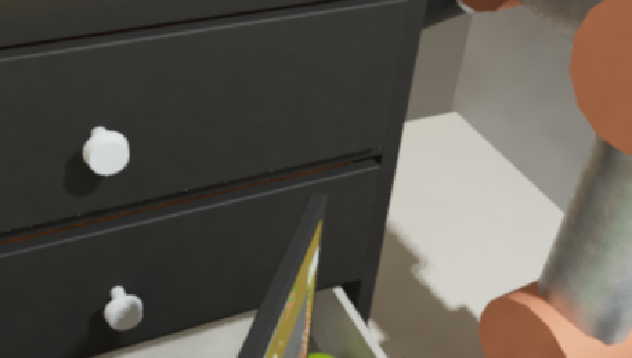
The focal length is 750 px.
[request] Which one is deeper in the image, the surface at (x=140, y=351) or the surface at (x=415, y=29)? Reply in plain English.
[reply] Comparing the surface at (x=415, y=29) with the surface at (x=140, y=351), the object at greater depth is the surface at (x=140, y=351).
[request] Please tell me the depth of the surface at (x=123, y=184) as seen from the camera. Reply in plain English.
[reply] The depth of the surface at (x=123, y=184) is 50.3 cm.
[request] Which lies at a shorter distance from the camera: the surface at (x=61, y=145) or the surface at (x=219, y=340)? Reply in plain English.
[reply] Depth-wise, of the surface at (x=61, y=145) and the surface at (x=219, y=340), the nearer is the surface at (x=61, y=145).
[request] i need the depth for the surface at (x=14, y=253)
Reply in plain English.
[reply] The image puts the surface at (x=14, y=253) at a depth of 49.7 cm.
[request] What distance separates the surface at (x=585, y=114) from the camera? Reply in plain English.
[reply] Seen from the camera, the surface at (x=585, y=114) lies at a depth of 50.9 cm.
